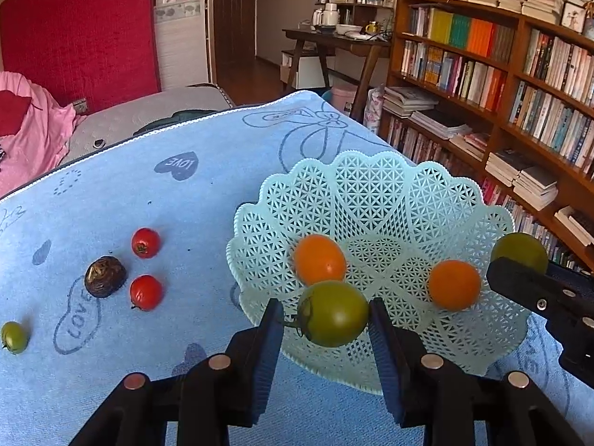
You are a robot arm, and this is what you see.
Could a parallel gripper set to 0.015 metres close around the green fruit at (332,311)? no
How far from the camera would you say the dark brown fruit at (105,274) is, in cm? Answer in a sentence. From the viewpoint of this photo, the dark brown fruit at (105,274) is 19.2 centimetres away.
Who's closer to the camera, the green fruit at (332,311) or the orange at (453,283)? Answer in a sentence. Of the orange at (453,283) and the green fruit at (332,311), the one nearer the lens is the green fruit.
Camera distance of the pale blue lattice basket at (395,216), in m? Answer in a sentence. The pale blue lattice basket at (395,216) appears at a camera distance of 0.269 metres.
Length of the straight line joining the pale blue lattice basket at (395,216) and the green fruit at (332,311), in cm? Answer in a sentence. Measured point to point, the pale blue lattice basket at (395,216) and the green fruit at (332,311) are 18.2 centimetres apart.
